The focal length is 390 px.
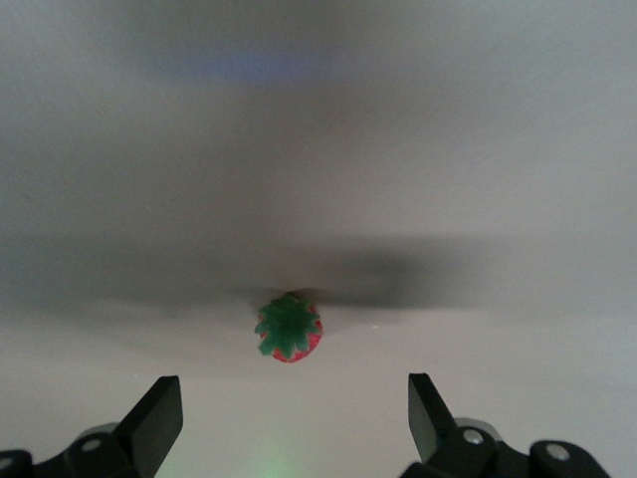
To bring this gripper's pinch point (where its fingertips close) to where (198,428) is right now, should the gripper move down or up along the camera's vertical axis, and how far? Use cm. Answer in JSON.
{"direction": "down", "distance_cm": 7.7}

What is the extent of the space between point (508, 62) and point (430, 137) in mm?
35

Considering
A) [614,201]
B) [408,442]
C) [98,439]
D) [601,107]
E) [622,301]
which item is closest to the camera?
[98,439]

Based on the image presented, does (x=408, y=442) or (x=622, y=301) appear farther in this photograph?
(x=408, y=442)

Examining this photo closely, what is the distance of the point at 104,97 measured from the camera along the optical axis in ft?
0.474

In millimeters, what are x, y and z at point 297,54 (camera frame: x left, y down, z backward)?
(8, -64, -132)

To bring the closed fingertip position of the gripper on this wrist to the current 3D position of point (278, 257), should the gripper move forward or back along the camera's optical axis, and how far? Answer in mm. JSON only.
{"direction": "forward", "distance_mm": 20}

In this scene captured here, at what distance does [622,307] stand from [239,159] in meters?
0.196

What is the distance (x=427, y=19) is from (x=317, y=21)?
36 millimetres

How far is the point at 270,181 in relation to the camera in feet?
0.529

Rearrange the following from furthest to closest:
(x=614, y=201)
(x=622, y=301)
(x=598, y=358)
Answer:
(x=598, y=358)
(x=622, y=301)
(x=614, y=201)

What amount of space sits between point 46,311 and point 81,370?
0.178 feet

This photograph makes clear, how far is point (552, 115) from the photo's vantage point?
5.43 inches

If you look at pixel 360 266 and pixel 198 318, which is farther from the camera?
pixel 198 318

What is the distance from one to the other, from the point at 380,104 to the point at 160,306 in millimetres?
154

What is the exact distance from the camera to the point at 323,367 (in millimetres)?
230

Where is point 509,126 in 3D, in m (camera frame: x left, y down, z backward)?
(-0.070, -0.042, -0.142)

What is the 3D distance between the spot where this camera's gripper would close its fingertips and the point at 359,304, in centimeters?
5.3

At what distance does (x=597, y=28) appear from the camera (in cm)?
12.2

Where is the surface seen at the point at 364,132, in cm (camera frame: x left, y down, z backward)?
(-1.7, -4.1, -14.7)

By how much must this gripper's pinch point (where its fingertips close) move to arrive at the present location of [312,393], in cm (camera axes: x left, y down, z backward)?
(-0.5, 3.8, -8.2)

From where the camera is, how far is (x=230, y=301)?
0.665 ft

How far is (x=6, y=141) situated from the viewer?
6.18 inches

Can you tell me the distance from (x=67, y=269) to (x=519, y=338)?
0.240 metres

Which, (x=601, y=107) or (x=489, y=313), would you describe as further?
(x=489, y=313)

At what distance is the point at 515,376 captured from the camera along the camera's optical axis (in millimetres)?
224

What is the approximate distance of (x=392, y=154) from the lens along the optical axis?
151 mm
